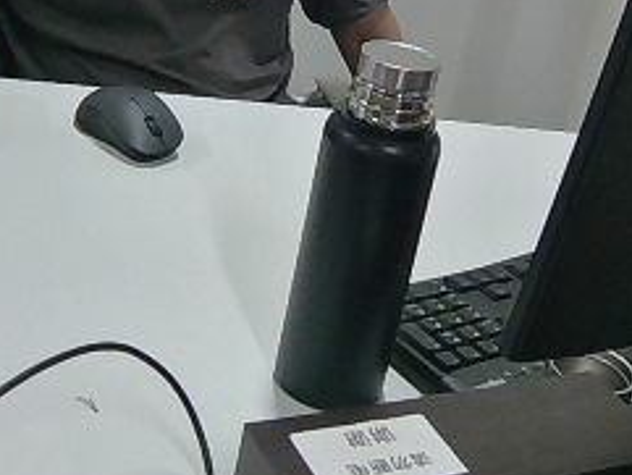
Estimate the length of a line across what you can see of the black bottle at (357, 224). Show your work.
Actual size ≈ 6.8 cm
Edge pixels: (307, 213), (419, 239)
Size in the image = √((419 - 307)² + (239 - 213)²) = 115 px
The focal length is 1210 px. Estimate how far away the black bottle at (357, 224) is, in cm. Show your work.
Distance = focal length × actual size / size in the image = 1210 × 6.8 / 115 = 71.5 cm
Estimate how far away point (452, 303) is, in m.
0.864
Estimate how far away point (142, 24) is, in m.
1.363
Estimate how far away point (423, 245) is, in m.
0.977
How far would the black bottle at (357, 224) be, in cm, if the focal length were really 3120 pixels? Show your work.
Distance = focal length × actual size / size in the image = 3120 × 6.8 / 115 = 184.5 cm
